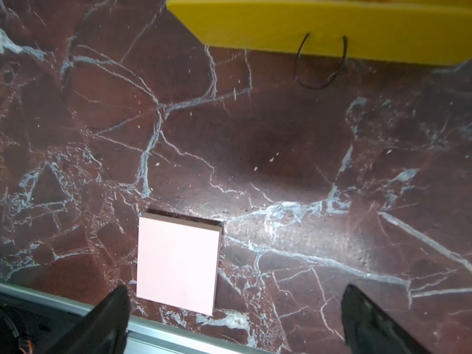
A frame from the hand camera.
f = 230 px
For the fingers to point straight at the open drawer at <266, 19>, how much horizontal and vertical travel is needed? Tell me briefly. Shift it 1.7 cm right and 10.1 cm up.
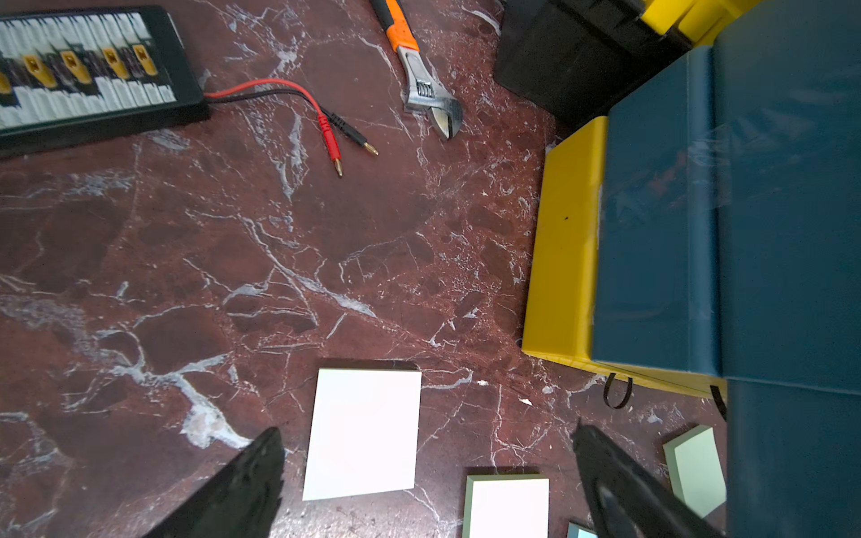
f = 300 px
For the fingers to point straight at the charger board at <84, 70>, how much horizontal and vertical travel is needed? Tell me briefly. Shift it 20.5 cm left and 10.6 cm up.
